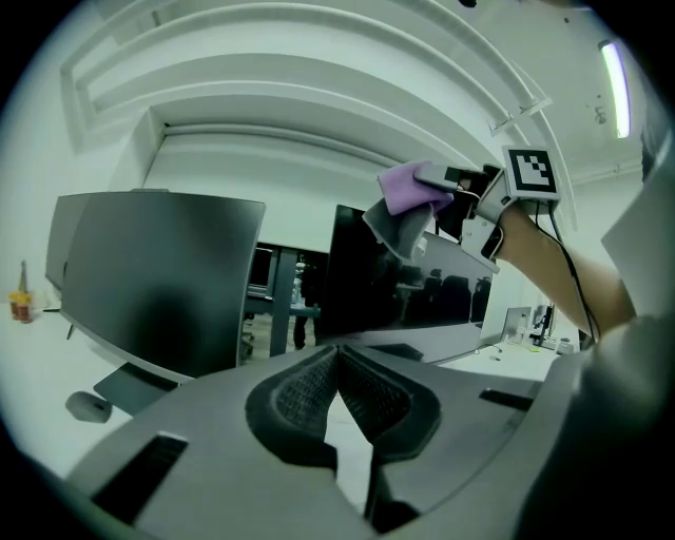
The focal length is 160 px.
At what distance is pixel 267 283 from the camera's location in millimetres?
764

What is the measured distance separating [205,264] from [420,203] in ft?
1.12

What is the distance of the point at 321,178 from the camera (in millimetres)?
747

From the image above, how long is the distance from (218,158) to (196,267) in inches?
30.84

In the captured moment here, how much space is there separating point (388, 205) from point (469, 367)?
2.727 feet

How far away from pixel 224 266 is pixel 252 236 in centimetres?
6.8

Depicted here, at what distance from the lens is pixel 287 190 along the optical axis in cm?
70.5

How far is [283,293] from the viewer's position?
73.8 centimetres

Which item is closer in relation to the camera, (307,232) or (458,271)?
(458,271)

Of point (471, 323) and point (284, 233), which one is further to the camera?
point (284, 233)

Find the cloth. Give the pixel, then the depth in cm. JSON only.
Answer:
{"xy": [406, 189], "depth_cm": 20.6}

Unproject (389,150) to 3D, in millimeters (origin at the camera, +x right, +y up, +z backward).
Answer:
(296, 668, -764)

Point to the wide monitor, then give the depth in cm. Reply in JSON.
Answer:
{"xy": [391, 290], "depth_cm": 34.5}

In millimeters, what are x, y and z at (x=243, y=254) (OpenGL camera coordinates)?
(-155, 21, -240)

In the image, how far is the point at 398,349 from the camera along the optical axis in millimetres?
361

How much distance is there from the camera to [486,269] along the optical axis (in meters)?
0.46

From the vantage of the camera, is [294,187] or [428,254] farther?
[294,187]

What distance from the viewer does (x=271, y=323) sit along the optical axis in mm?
733

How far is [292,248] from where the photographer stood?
0.73 meters
